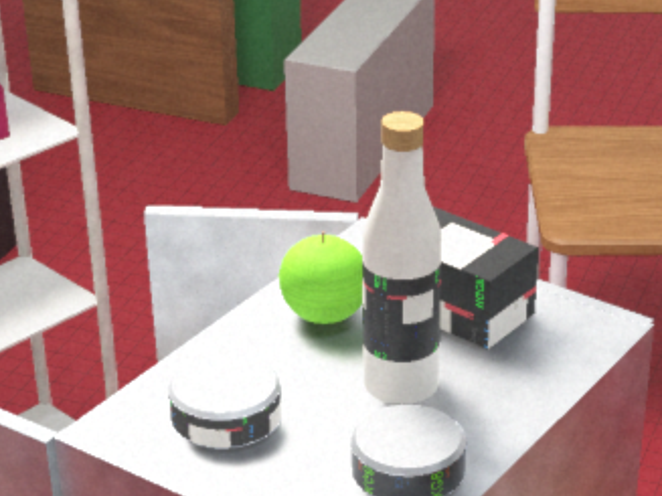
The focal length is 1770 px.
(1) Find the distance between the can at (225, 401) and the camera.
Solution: roughly 1.33 meters
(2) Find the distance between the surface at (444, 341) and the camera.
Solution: roughly 1.46 meters
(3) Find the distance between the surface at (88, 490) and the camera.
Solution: roughly 1.36 meters
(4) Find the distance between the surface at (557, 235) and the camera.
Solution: roughly 2.90 meters
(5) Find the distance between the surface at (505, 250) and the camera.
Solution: roughly 1.45 meters
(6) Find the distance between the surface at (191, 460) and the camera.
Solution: roughly 1.33 meters
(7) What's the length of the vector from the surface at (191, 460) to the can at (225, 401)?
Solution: roughly 0.05 meters
